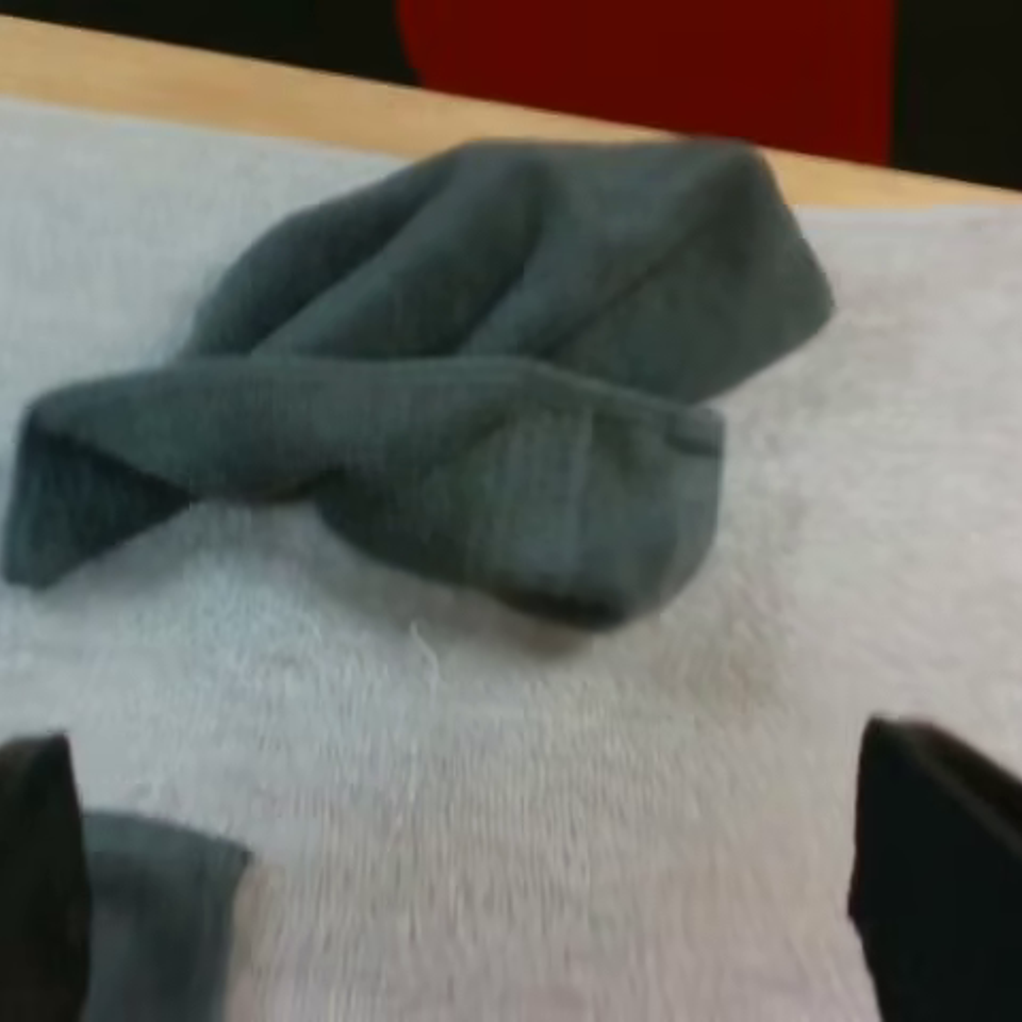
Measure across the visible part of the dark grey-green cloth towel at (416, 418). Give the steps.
Actual size ≈ 12.1 cm
Opposite edges: (405, 568), (436, 158)
Size in pixels = √((436 - 405)² + (568 - 158)²) = 411 px
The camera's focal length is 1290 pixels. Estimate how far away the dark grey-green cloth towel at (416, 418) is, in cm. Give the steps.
Distance = focal length × actual size / size in pixels = 1290 × 12.1 / 411 = 38.0 cm
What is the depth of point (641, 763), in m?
0.353
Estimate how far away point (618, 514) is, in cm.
36.0
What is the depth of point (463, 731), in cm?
35.1
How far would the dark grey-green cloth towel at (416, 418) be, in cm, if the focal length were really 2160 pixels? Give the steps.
Distance = focal length × actual size / size in pixels = 2160 × 12.1 / 411 = 63.6 cm
